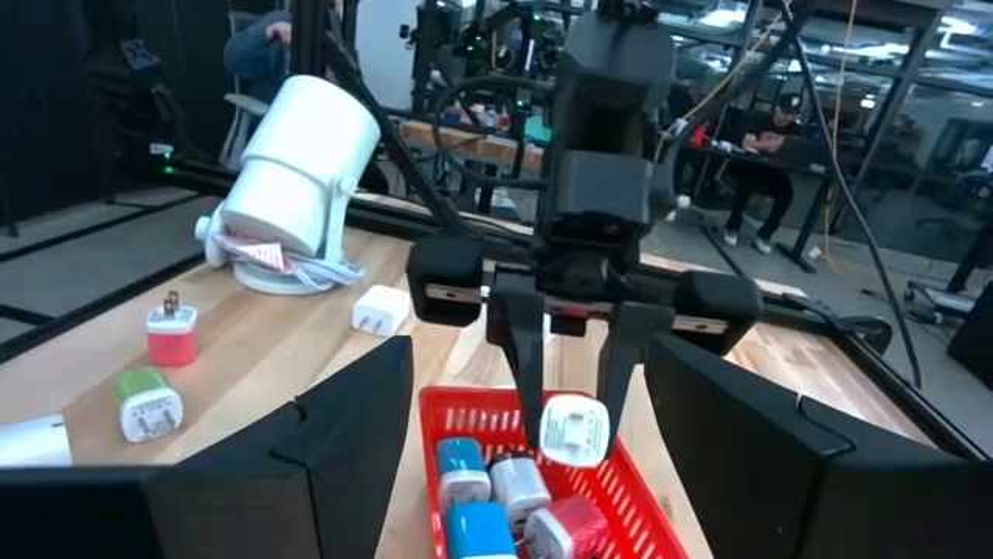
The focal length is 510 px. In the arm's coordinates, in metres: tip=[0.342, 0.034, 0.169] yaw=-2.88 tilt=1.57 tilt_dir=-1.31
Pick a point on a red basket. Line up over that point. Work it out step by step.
Red basket: pixel (463, 412)
Where the gripper would land: below the picture
Gap right in the picture ≈ -0.009 m
Gap up in the picture ≈ 0.168 m
Picture right, in the arm's axes = (cos(yaw), sin(yaw)) = (cos(-2.88), sin(-2.88)) = (-0.966, -0.259)
Picture up, in the arm's axes = (-sin(yaw), cos(yaw)) = (0.259, -0.966)
Move = gap right × picture right + gap up × picture up = -0.009 × (-0.966, -0.259) + 0.168 × (0.259, -0.966) = (0.052, -0.160) m
Goal = tip + move = (0.342, 0.034) + (0.052, -0.160) = (0.394, -0.126) m
Length of the move = √(0.052² + (-0.160)²) = 0.168 m
Lined up to begin with (within 0.02 m)? 0.168 ≥ 0.02, so no
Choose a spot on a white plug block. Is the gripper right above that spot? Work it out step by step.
White plug block: pixel (380, 311)
Where the gripper would land: below the picture
Gap right in the picture ≈ -0.088 m
Gap up in the picture ≈ 0.308 m
Picture right, in the arm's axes = (cos(yaw), sin(yaw)) = (cos(-2.88), sin(-2.88)) = (-0.966, -0.259)
Picture up, in the arm's axes = (-sin(yaw), cos(yaw)) = (0.259, -0.966)
Move = gap right × picture right + gap up × picture up = -0.088 × (-0.966, -0.259) + 0.308 × (0.259, -0.966) = (0.165, -0.275) m
Goal = tip + move = (0.342, 0.034) + (0.165, -0.275) = (0.507, -0.241) m
Length of the move = √(0.165² + (-0.275)²) = 0.321 m
Lined up (within 0.02 m)? 0.321 ≥ 0.02, so no
